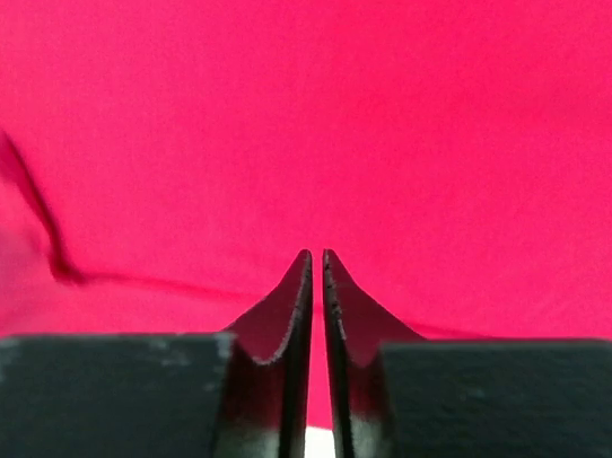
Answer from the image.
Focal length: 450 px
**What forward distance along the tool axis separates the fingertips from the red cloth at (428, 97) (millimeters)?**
88 millimeters

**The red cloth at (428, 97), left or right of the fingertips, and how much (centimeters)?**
right 5.1 centimeters

